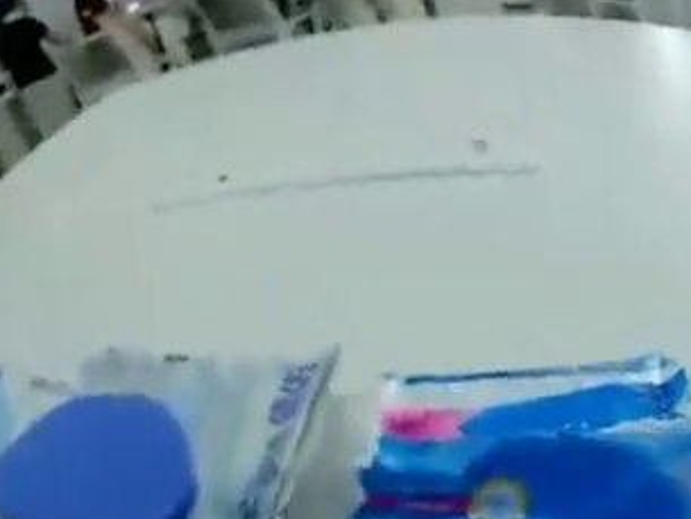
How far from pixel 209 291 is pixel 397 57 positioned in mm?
447

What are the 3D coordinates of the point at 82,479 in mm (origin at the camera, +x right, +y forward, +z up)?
(-102, 153, -85)

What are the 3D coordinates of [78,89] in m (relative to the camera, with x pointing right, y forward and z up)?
(-1.519, 2.440, 1.101)

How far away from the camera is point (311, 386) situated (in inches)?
6.59

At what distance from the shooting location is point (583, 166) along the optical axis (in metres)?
0.296

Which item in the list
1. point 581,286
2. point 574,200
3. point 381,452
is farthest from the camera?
point 574,200

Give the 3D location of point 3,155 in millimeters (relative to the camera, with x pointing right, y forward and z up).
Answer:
(-2815, 3277, 1041)

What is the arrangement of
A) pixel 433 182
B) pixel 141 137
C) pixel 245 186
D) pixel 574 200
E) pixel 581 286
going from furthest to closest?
pixel 141 137 → pixel 245 186 → pixel 433 182 → pixel 574 200 → pixel 581 286

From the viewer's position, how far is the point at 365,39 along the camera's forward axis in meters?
0.709

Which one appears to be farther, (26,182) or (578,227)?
(26,182)

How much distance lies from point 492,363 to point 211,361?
11.7 centimetres

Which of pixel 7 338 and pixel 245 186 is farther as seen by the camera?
pixel 245 186

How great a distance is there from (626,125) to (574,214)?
164 mm

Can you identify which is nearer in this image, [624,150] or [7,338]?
[7,338]

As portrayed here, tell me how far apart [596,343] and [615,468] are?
0.074 meters

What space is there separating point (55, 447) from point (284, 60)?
0.663m

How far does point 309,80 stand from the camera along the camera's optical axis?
56.4 cm

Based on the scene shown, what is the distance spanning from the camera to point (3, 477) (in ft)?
0.515

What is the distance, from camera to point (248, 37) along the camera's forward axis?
2.444 m

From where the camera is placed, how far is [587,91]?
40.8 cm

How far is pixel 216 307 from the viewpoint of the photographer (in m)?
0.243

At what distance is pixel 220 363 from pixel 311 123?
0.971ft

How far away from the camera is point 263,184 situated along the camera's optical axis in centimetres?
34.8
